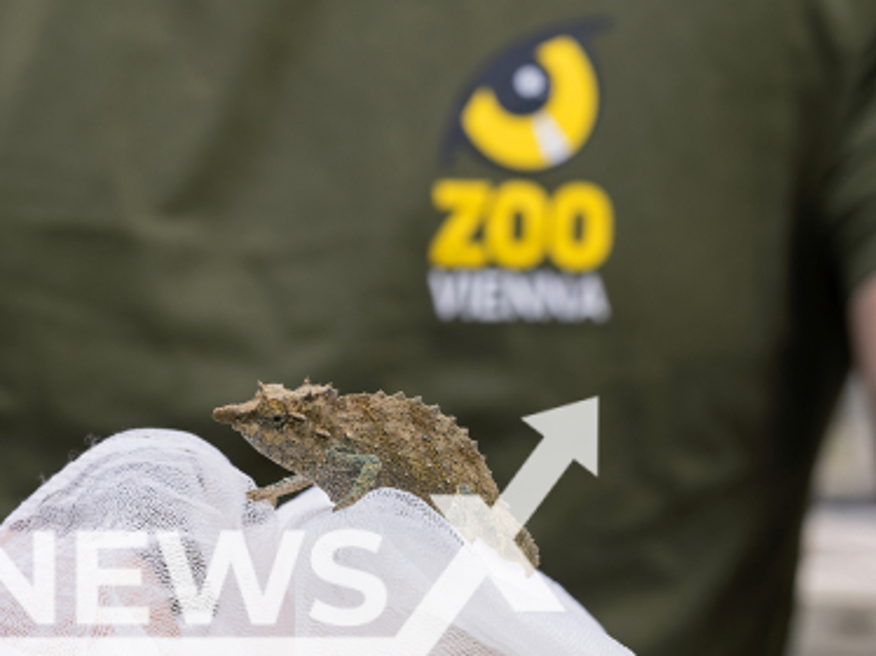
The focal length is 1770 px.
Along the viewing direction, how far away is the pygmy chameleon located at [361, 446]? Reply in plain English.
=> 11.8 inches from the camera.
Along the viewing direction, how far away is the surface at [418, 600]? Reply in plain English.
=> 11.1 inches from the camera.
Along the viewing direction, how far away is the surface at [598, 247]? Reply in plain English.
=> 17.7 inches from the camera.
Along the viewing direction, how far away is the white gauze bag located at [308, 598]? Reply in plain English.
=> 11.3 inches from the camera.
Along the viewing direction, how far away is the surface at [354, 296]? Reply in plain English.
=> 17.6 inches from the camera.
